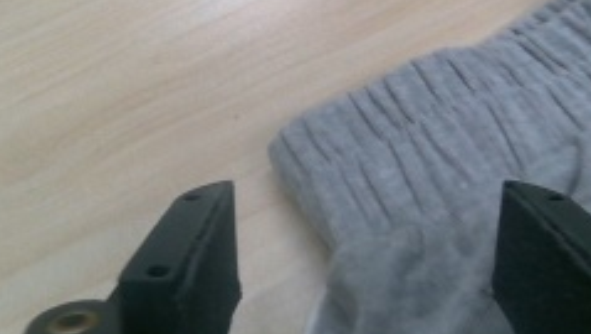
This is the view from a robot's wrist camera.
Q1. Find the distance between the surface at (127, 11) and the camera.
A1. The surface at (127, 11) appears at a camera distance of 0.187 meters.

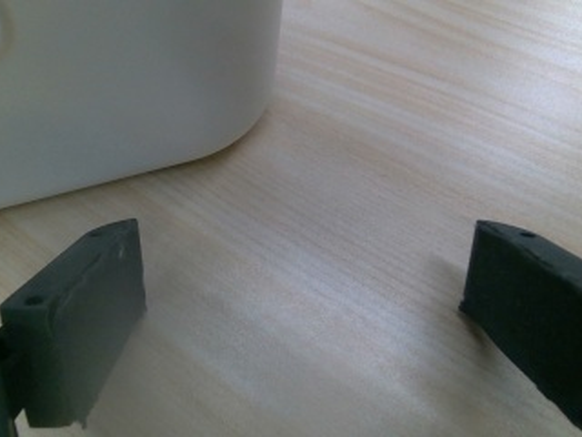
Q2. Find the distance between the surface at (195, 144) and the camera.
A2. The surface at (195, 144) appears at a camera distance of 0.110 meters.

